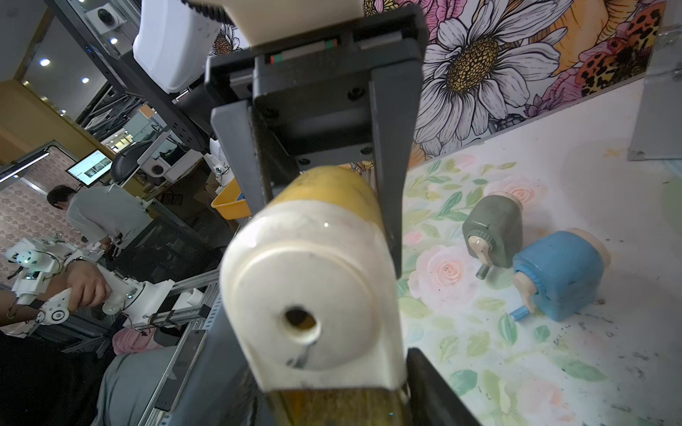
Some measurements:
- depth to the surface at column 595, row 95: 17.8 in
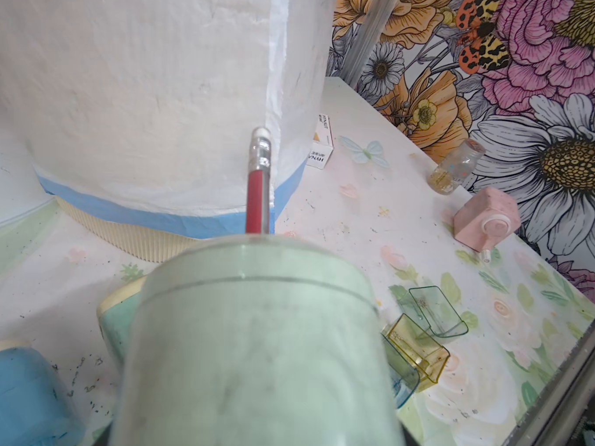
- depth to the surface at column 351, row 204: 20.1 in
